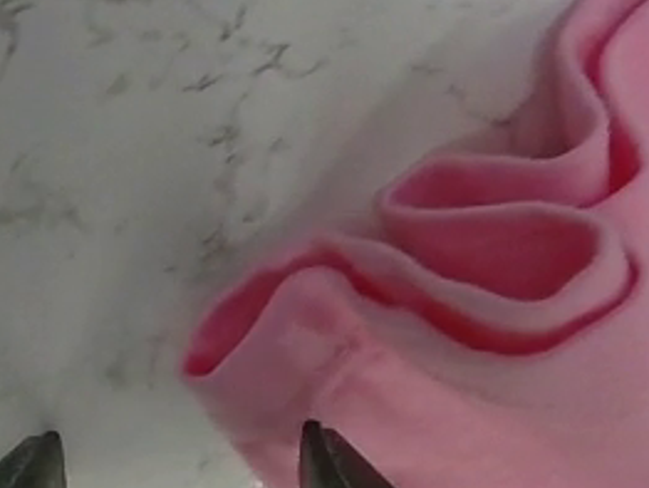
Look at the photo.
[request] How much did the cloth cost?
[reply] Can't tell from a photo.
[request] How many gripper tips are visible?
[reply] Two gripper tips are visible.
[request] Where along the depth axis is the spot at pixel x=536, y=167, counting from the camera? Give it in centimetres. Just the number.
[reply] 15.4
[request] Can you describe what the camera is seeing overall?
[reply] A piece of pink fabric lies in loose folds on a pale surface with dark, marble-like veins. The dark tips of the gripper show along the bottom edge.
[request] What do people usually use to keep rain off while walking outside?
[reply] An umbrella or raincoat.
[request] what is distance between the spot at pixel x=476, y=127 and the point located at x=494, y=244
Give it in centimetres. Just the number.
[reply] 1.8
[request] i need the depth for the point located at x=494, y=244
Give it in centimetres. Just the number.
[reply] 15.3
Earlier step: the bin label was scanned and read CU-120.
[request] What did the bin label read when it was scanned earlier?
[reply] CU-120
